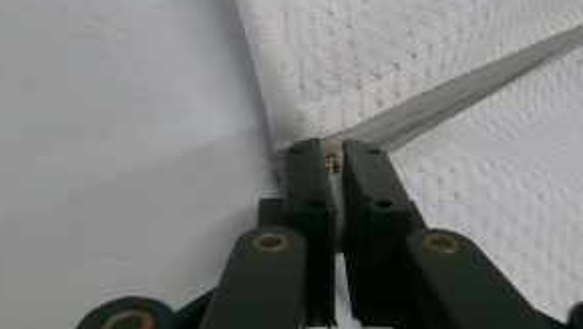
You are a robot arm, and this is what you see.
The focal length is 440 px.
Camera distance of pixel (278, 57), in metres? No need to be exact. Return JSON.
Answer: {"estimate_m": 0.13}
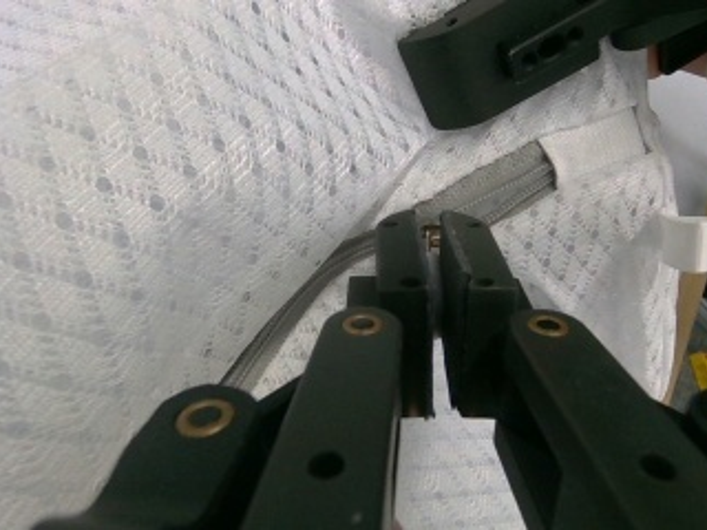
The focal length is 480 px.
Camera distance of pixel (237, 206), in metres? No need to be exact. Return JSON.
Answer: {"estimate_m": 0.13}
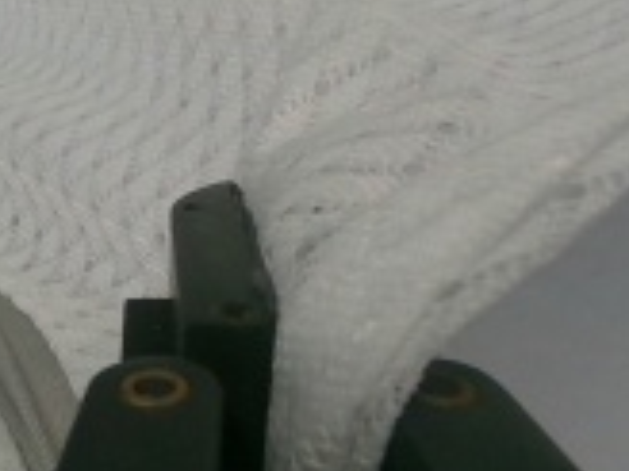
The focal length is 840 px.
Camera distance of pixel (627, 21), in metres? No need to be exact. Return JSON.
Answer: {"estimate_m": 0.12}
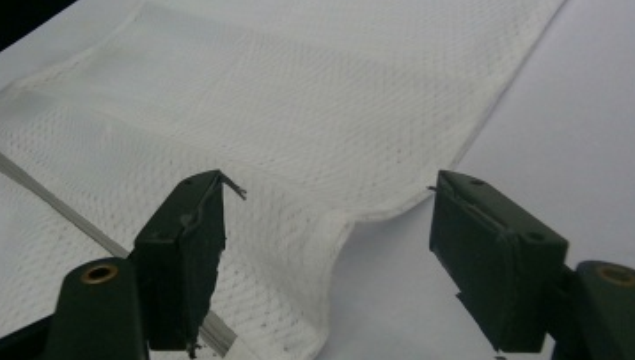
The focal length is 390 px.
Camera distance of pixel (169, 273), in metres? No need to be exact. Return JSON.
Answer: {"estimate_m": 0.07}
